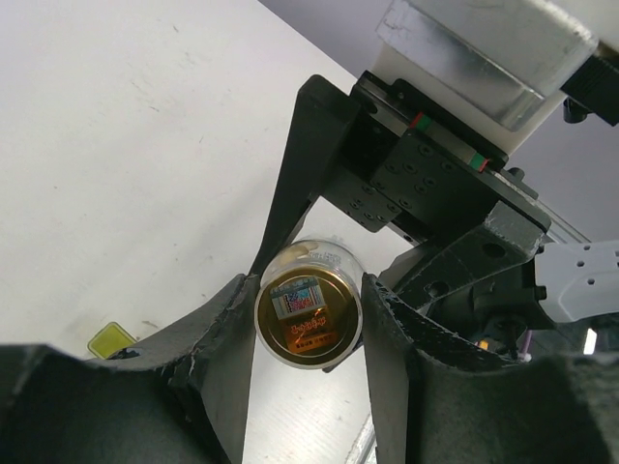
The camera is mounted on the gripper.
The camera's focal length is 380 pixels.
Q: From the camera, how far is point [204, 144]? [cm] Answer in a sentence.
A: The distance from the camera to point [204, 144] is 46.6 cm.
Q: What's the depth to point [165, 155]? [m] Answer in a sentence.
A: Looking through the camera, point [165, 155] is about 0.443 m away.
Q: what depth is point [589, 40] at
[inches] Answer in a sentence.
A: The distance from the camera to point [589, 40] is 2.9 in.
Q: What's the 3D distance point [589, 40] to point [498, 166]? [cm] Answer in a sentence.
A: As the crow flies, point [589, 40] to point [498, 166] is 6.6 cm.
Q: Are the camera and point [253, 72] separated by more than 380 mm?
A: Yep
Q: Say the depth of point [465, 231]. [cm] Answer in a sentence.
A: The distance from the camera to point [465, 231] is 13.8 cm.
